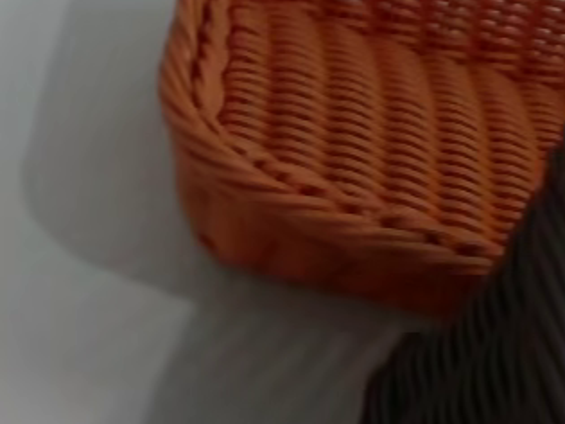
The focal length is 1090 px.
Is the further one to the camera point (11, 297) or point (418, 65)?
point (418, 65)

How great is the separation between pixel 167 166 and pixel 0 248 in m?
0.074

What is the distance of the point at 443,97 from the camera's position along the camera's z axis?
46.6 centimetres

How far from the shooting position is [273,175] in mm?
335

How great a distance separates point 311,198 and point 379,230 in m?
0.024

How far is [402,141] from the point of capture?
0.433m

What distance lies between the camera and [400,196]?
0.410 m

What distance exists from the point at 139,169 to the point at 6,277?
69mm

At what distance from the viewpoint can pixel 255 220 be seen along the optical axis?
34.7 cm

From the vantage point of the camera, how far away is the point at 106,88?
1.424 ft

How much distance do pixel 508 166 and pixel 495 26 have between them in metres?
0.075

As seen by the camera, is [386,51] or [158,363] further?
[386,51]

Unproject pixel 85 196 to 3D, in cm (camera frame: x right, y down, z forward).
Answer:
(-7.3, -0.6, 40.4)

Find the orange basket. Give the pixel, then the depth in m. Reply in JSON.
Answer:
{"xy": [449, 60], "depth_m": 0.489}

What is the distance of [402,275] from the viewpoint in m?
0.361

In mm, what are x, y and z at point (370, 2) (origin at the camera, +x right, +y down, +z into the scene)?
(39, -93, 479)

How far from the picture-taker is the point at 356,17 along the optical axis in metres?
0.480
